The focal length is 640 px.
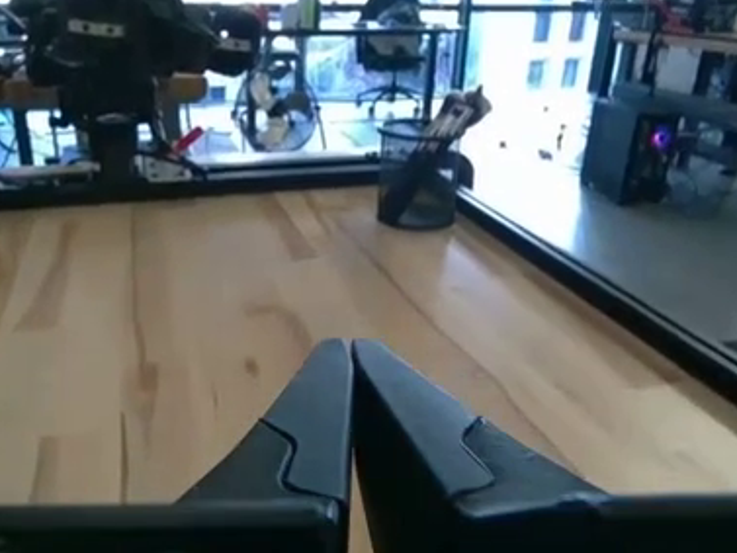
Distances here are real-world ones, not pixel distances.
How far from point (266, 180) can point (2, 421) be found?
46.7 centimetres

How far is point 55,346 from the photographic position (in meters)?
0.426

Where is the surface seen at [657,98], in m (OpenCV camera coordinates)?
(1.488, -0.927, 3.461)

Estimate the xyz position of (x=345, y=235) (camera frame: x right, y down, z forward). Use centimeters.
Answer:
(-2.6, -4.2, 64.8)

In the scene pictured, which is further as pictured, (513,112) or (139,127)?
(513,112)

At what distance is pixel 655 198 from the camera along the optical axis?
3.536 metres

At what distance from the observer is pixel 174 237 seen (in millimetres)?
621

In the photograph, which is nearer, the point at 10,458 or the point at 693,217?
the point at 10,458

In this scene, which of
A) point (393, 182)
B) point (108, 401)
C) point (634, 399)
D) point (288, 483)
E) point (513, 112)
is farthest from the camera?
point (513, 112)

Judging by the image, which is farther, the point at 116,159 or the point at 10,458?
the point at 116,159

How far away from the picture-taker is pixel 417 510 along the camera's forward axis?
0.230ft

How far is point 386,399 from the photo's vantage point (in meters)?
0.083

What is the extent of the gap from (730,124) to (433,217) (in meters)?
3.044

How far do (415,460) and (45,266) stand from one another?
0.557m

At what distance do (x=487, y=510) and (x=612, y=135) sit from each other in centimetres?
374.6

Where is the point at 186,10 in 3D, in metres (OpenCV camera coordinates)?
(-0.160, -0.234, 0.540)

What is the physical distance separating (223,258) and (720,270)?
104.21 inches

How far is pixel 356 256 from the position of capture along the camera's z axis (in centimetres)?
59.6

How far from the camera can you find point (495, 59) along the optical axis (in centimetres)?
448.1

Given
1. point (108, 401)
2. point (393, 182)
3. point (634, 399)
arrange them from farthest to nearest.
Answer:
point (393, 182) → point (634, 399) → point (108, 401)

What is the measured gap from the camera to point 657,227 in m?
3.161

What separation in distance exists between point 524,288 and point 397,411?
495mm

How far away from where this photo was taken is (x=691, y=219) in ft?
10.819
